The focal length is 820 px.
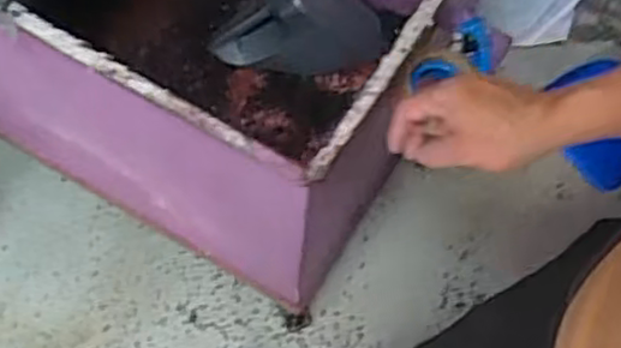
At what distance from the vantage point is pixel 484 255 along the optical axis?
157.5 centimetres

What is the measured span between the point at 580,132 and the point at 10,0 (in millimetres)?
656

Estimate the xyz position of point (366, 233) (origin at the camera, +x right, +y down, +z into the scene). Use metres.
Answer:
(0.105, 0.111, 1.530)

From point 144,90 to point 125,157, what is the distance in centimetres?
36.3

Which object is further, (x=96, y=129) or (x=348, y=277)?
(x=348, y=277)

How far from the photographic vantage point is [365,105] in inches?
35.80

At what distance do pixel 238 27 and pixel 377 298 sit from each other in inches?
22.41

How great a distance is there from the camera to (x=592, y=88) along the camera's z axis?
0.607m

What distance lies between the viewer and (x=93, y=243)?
1564 mm

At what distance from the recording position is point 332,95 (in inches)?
60.93

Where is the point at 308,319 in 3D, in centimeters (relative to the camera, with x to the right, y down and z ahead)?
(-0.4, 27.0, 151.3)

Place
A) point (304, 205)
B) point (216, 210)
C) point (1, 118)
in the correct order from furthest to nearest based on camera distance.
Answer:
point (1, 118) → point (216, 210) → point (304, 205)

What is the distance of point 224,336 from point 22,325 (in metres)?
0.370

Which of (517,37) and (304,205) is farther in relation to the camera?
(517,37)

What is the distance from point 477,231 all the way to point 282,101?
0.446 metres

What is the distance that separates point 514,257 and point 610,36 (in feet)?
1.704

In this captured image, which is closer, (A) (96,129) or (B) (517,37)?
(A) (96,129)

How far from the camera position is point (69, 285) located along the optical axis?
1533mm

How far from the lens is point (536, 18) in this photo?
5.388 ft

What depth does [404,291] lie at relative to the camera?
5.057ft

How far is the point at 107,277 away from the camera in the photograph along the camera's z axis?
5.055ft

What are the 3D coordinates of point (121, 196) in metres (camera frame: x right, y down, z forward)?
(-0.319, 0.038, 1.395)

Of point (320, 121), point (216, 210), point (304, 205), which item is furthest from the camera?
point (320, 121)
